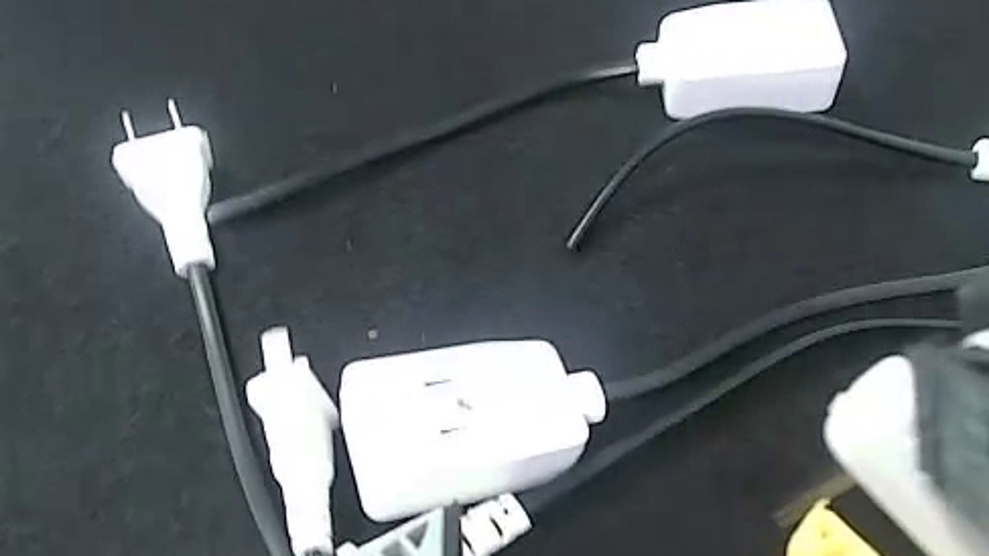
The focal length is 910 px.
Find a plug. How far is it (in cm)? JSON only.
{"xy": [760, 51], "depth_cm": 25.7}
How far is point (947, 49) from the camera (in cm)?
28.6
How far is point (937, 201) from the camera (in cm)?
24.9
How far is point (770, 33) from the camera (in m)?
0.261
